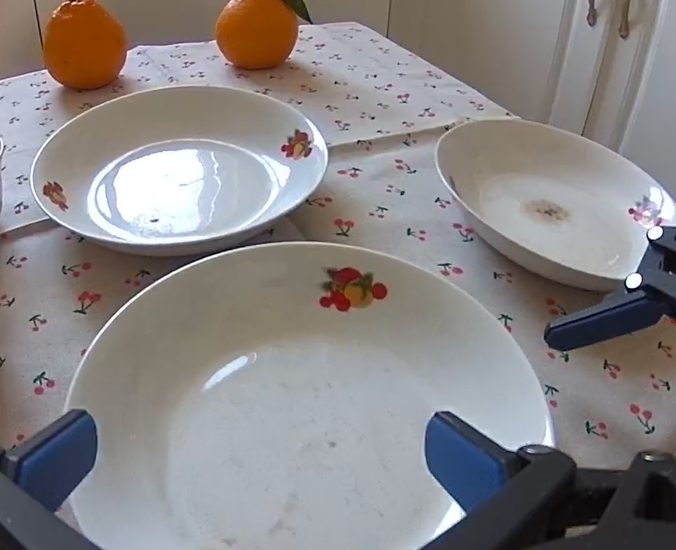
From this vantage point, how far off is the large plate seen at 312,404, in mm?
~226 millimeters
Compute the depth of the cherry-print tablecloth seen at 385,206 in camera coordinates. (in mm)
~351 millimeters
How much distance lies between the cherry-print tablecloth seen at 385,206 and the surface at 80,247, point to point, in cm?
~19.2 centimeters
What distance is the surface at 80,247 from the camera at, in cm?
~29.4 centimeters
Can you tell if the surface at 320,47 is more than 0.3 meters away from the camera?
yep
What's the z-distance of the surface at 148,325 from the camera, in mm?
~221 millimeters
